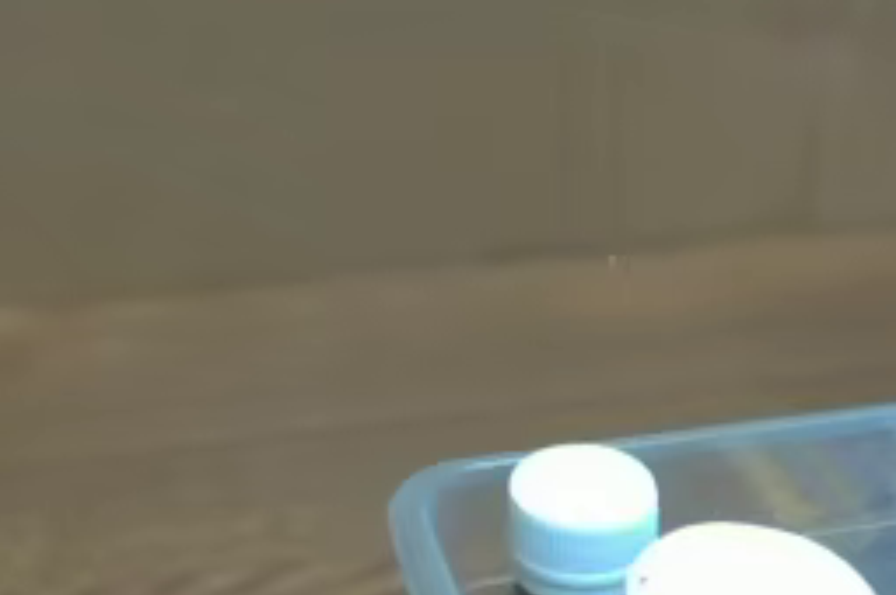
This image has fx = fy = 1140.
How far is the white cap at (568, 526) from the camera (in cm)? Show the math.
Physical span ~ 2.8 cm
Edge pixels: (509, 526), (656, 526)
Apparent span = 656 - 509 = 147 px
Distance = focal length * physical span / apparent span = 1140 * 2.8 / 147 = 21.7 cm
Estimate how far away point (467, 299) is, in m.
0.58
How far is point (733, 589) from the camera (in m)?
0.16
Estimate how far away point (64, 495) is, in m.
0.44
